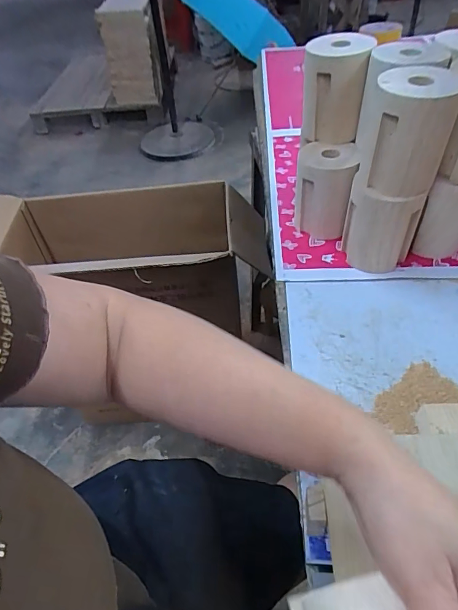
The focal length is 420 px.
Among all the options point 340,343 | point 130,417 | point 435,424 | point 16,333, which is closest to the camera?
point 16,333

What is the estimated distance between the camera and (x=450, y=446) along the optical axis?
342mm

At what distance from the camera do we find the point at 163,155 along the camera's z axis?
94.50 inches

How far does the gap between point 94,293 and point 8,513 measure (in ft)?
0.47

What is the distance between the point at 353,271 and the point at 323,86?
23.1 cm

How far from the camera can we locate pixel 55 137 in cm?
255.2

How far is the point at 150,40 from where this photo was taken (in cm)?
222.1

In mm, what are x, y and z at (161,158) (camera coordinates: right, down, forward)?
(-377, -803, 2363)

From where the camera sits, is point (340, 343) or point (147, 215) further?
point (147, 215)

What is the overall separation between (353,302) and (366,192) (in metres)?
0.12

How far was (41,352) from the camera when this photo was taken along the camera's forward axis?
0.738ft

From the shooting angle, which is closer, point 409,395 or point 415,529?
point 415,529

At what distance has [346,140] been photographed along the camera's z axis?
564 mm

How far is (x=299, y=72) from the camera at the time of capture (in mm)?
1107

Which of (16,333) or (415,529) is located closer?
(415,529)

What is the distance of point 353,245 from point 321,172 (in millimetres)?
97

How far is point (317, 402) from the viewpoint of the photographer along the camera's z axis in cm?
23.3

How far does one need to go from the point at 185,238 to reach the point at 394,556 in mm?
911

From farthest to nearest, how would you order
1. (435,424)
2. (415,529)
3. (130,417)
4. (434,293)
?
(130,417) → (434,293) → (435,424) → (415,529)

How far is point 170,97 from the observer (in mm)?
2244

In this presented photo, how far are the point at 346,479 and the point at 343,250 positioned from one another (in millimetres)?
385

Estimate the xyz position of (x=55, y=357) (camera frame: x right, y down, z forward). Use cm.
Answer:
(-10.4, 3.2, 24.7)

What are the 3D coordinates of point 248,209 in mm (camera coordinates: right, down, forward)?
(42, -210, 952)
